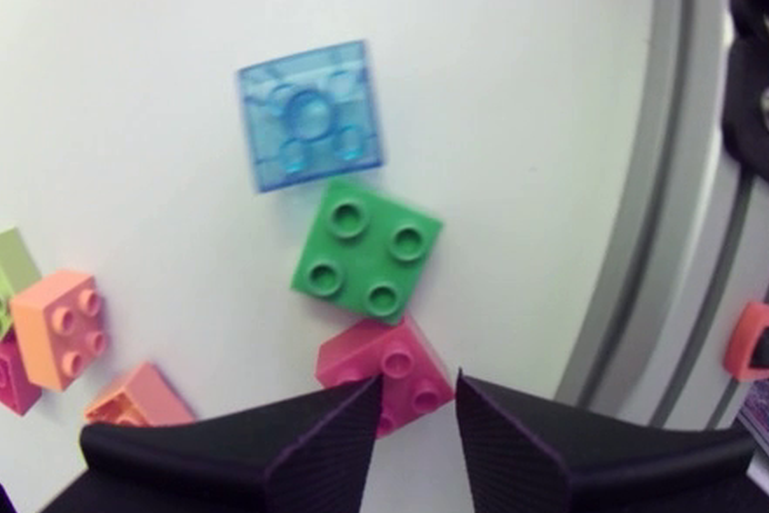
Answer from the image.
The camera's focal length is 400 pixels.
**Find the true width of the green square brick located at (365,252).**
Maybe 0.030 m.

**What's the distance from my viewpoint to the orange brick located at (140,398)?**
Roughly 0.104 m from the viewpoint.

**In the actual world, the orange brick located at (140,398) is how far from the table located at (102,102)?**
I get 0.100 m.

